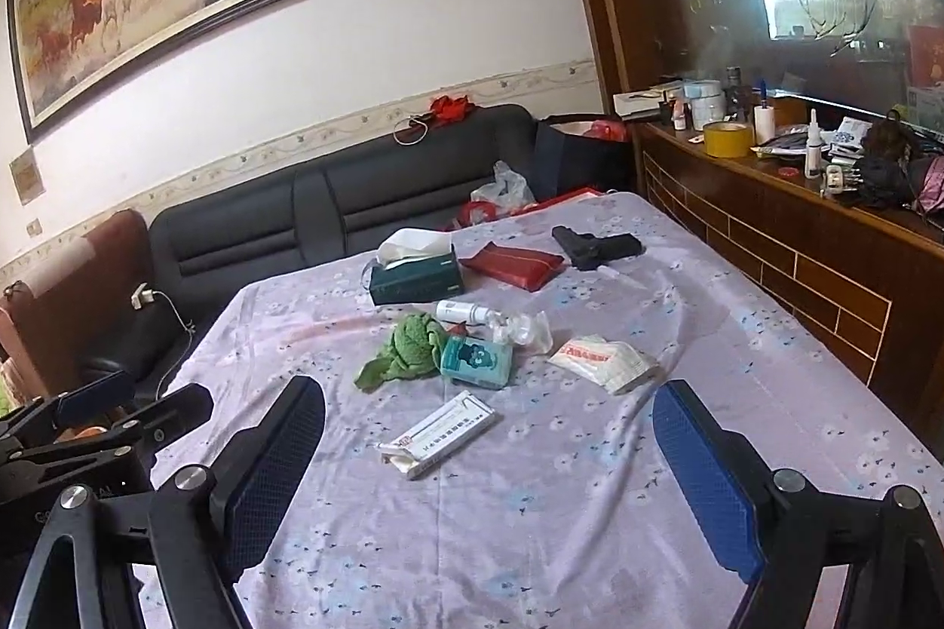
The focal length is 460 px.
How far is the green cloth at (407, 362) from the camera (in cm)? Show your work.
Physical span ≈ 6.0 cm
Edge pixels: (385, 344), (424, 376)
Span in pixels = √((424 − 385)² + (376 − 344)²) = 50 px
Distance = focal length × physical span / span in pixels = 460 × 6.0 / 50 = 55.2 cm
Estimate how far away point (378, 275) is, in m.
0.721
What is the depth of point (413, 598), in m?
0.281
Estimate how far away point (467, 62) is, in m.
1.796
